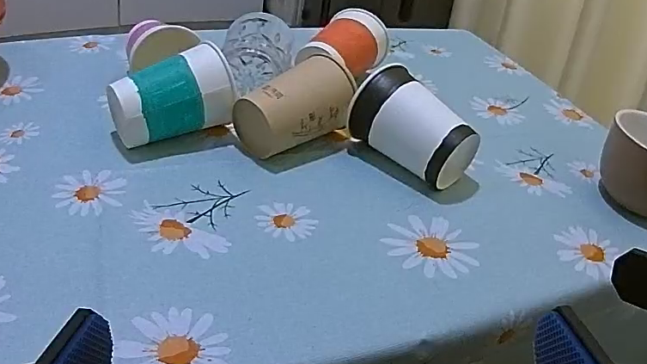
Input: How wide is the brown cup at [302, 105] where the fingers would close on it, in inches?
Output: Approx. 2.2 in.
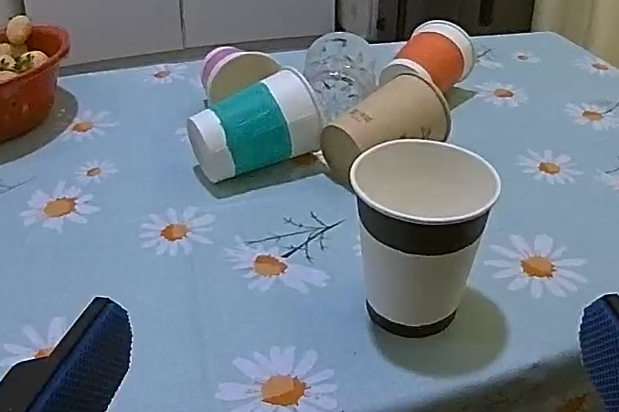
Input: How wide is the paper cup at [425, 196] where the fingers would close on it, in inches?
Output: Approx. 2.4 in.
